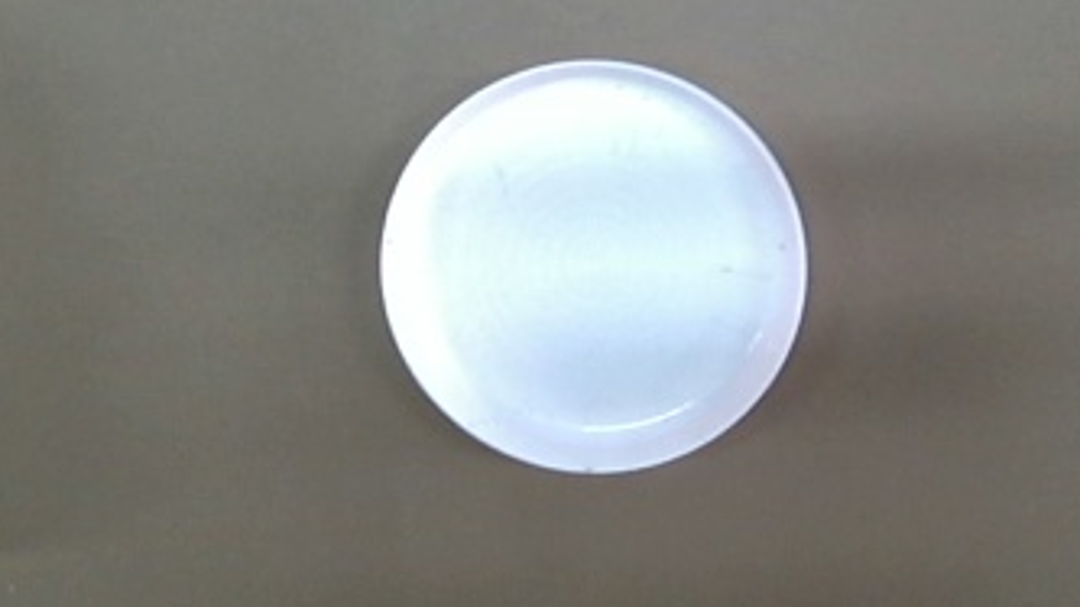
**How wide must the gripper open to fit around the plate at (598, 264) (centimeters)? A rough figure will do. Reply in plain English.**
For the plate at (598, 264), the width is 19 cm.

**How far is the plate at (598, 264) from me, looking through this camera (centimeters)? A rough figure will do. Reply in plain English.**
The plate at (598, 264) is at a depth of 56 cm.

